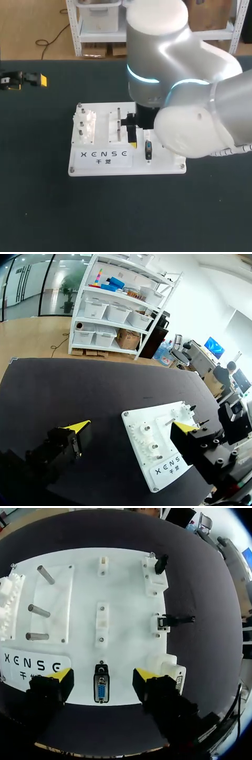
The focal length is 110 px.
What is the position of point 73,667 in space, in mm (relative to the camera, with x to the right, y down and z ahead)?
(-68, 46, 132)

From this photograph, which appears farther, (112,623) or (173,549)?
(173,549)

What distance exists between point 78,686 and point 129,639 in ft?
0.32

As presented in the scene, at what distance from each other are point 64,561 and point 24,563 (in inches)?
3.86

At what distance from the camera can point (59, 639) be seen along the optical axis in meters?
0.12

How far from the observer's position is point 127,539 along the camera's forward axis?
16.6 cm

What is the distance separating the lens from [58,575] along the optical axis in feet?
0.41

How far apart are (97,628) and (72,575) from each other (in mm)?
88

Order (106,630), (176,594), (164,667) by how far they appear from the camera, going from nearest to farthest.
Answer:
(164,667) < (106,630) < (176,594)

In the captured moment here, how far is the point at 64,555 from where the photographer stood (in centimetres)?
13.2

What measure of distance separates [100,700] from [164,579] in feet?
0.56

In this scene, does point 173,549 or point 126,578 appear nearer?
point 126,578

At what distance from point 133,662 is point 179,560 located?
0.776 ft

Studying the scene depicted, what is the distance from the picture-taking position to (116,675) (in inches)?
5.66

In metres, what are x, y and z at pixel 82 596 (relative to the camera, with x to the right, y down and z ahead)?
(-0.058, -0.052, 0.138)

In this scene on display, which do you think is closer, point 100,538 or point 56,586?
point 56,586

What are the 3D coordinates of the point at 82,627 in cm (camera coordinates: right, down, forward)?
(-5.6, -0.8, 13.7)

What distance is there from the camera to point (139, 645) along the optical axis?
0.15m

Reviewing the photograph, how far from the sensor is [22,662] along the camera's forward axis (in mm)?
111

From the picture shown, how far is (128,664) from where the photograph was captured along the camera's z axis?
0.484 ft

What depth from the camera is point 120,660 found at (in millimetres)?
146

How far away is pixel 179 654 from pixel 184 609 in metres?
0.08

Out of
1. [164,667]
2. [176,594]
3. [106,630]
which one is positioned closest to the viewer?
[164,667]
